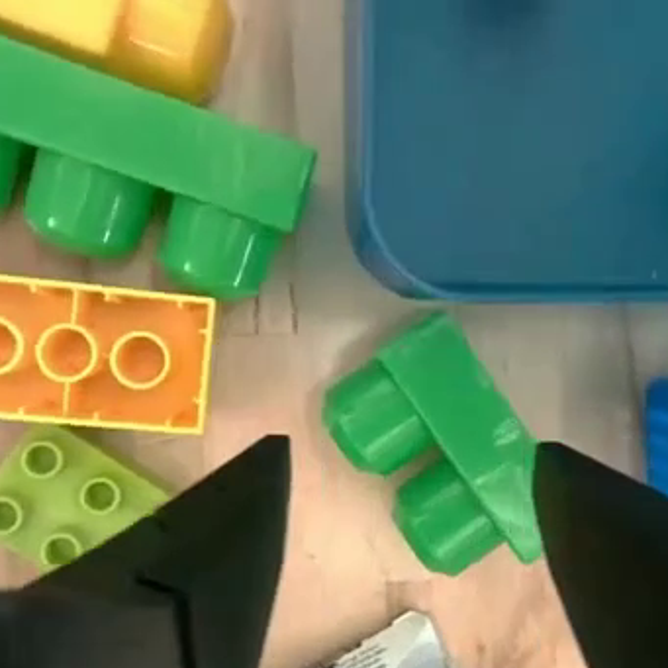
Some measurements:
Input: If the green brick at (63, 498) slid straight toward the gripper, which way would it move across this image, left or right?
Output: Right.
Input: To keep a napkin apart from the blue tray at (541, 108), which side of the photo, left or right, should it be placed on?
Output: Left.
